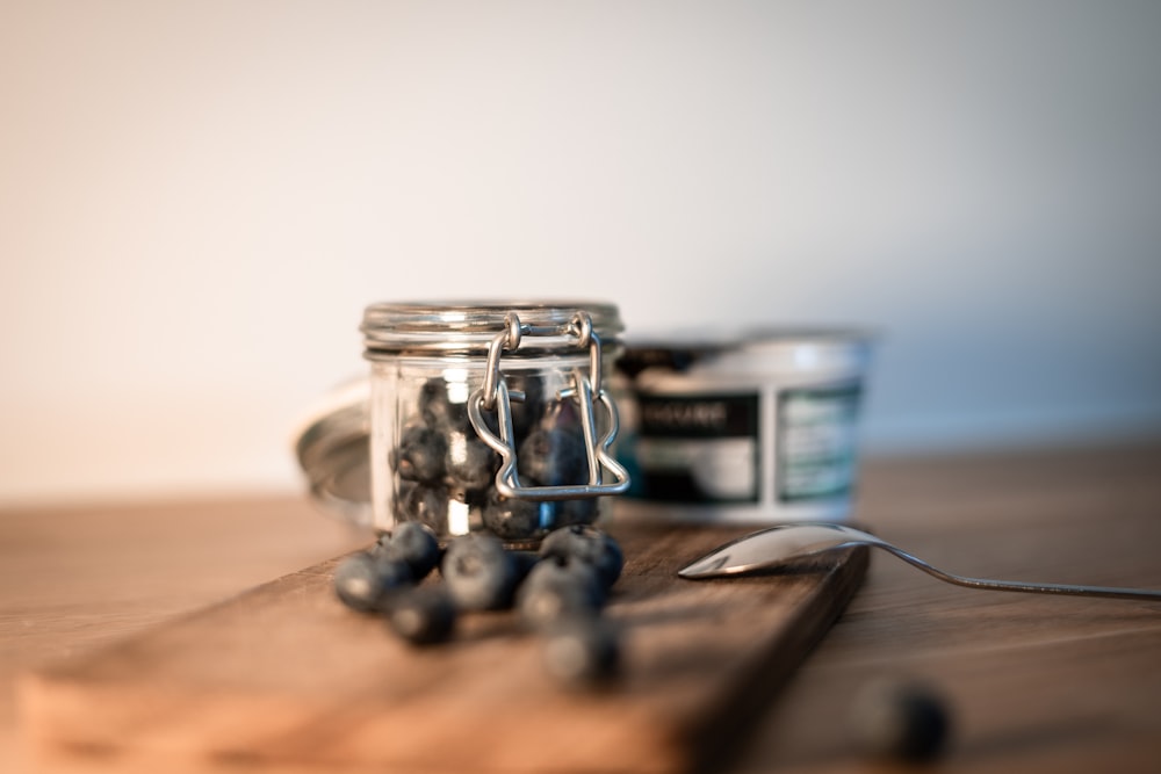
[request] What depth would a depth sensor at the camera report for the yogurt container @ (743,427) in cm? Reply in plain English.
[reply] Depth: 48.4 cm.
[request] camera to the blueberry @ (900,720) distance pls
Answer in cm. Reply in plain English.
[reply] 31.5 cm from the camera.
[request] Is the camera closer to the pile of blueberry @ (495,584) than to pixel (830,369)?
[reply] yes
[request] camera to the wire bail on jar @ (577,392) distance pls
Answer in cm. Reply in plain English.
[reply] The depth is 42.9 cm.
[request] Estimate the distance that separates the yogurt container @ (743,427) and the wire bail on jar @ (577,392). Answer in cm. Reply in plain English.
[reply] That's roughly 7.3 cm.
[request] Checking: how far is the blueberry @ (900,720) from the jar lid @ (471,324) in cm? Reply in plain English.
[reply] Somewhere around 15.6 cm.
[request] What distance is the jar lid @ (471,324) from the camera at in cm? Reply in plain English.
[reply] The jar lid @ (471,324) sits about 42.3 cm away.
